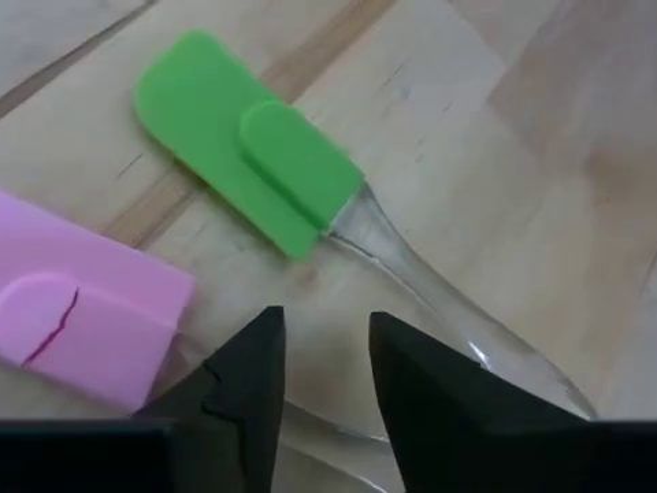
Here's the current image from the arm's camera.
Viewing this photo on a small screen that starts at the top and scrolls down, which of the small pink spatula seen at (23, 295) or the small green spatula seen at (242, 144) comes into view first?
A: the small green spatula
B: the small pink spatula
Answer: A
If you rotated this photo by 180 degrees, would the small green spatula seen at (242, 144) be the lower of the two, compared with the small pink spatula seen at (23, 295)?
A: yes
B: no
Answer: A
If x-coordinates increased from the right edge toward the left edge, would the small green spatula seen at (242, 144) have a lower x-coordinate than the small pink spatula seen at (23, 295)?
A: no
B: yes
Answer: B
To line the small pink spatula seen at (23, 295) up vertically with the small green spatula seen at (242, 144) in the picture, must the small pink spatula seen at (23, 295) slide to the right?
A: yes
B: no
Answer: A
